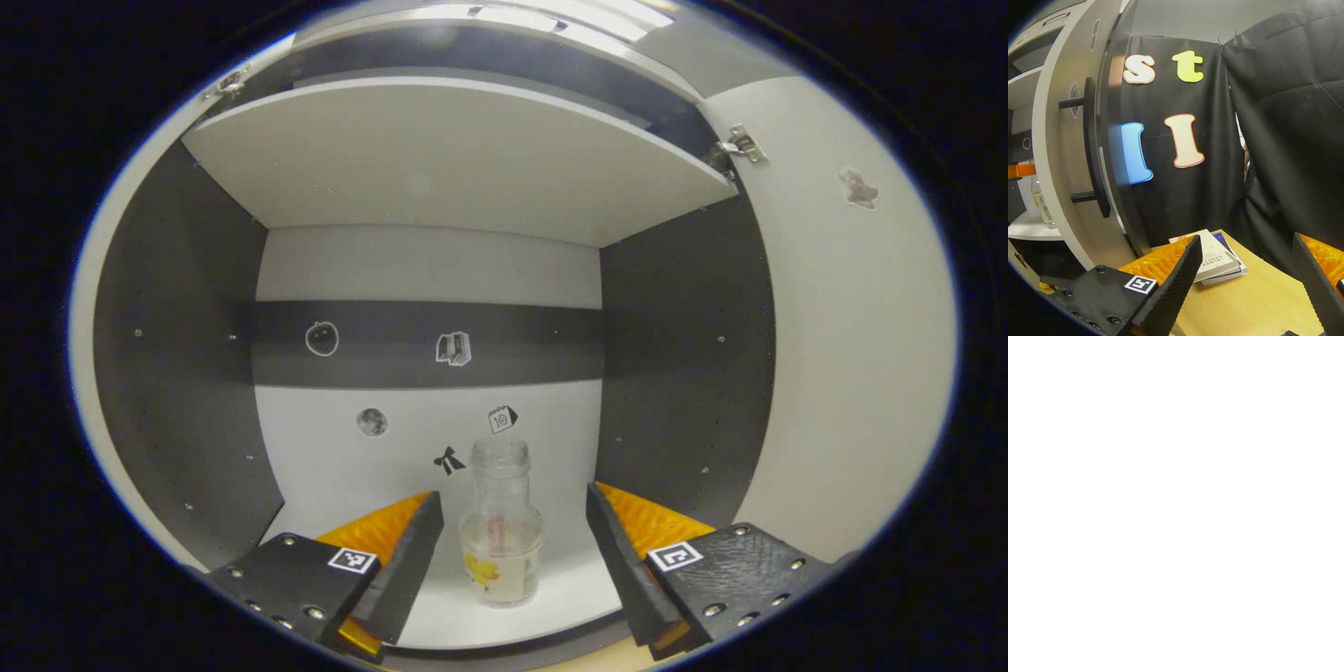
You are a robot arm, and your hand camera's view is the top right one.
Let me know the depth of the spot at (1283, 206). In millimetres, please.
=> 718 millimetres
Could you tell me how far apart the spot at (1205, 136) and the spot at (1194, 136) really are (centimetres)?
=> 6.6 centimetres
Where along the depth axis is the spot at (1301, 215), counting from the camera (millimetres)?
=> 628 millimetres
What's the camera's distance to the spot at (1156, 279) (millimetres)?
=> 89 millimetres
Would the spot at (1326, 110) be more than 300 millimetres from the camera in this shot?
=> yep
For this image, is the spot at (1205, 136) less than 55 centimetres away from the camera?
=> nope
